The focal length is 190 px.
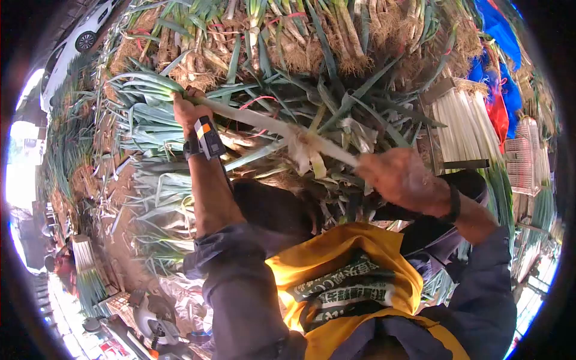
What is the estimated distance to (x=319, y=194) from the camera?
0.740 metres

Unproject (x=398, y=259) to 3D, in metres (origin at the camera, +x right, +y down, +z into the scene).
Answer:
(0.244, 0.180, 0.330)

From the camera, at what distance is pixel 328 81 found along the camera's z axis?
639mm

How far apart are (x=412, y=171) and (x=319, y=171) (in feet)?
0.739

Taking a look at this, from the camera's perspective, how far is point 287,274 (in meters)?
0.371

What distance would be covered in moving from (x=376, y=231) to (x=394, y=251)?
0.262ft

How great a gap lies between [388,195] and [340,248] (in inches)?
7.59

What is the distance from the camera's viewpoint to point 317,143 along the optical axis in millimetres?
282

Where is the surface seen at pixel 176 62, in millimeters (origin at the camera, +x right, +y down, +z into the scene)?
(-419, -434, 492)

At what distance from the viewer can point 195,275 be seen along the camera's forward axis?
21.6 cm

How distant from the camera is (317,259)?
0.367 m

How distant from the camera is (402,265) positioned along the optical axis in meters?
0.322

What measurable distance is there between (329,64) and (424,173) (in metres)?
0.591

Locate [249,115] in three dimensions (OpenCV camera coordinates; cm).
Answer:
(-7.1, -11.3, 31.8)

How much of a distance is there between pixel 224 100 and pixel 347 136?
1.640 ft

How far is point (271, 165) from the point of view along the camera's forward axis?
27.82 inches

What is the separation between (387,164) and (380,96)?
0.689m

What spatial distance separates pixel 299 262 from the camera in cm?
36.4
